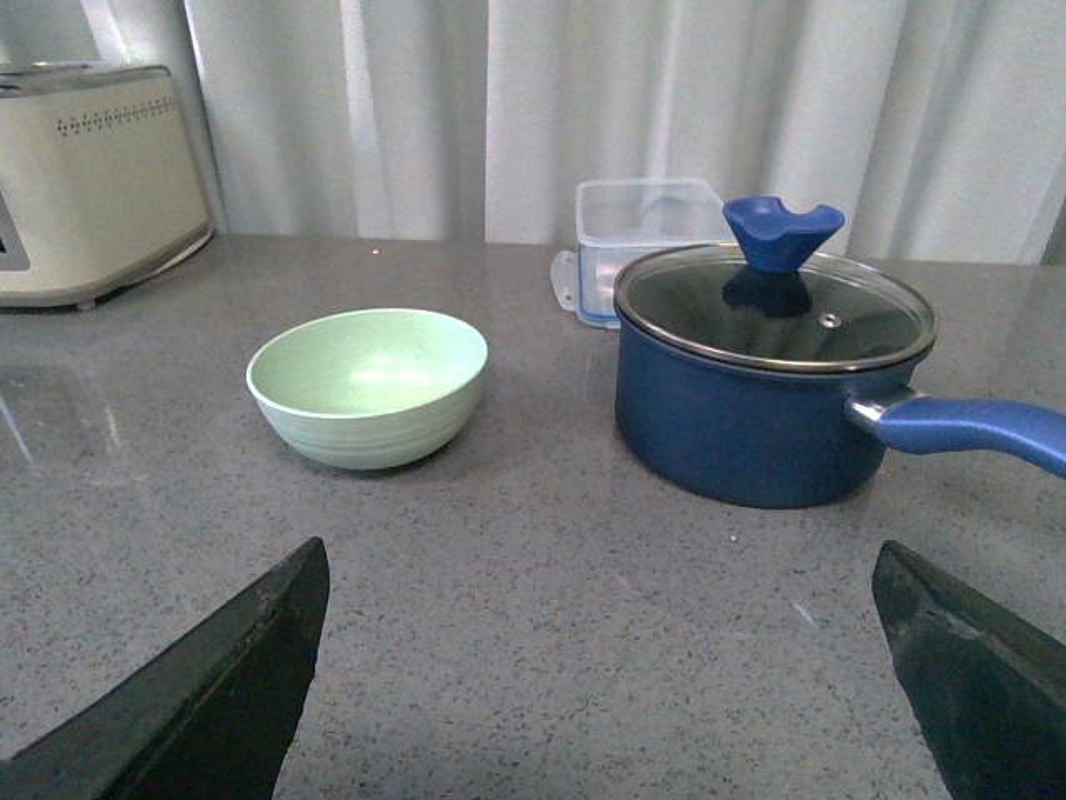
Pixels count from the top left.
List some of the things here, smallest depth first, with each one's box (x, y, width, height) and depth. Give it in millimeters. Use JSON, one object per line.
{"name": "blue pot with lid", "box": [615, 197, 451, 311], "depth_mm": 300}
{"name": "light green bowl", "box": [247, 308, 241, 162], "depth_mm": 436}
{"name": "beige toaster", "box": [0, 63, 213, 244], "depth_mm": 571}
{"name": "clear plastic container", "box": [551, 178, 184, 150], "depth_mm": 715}

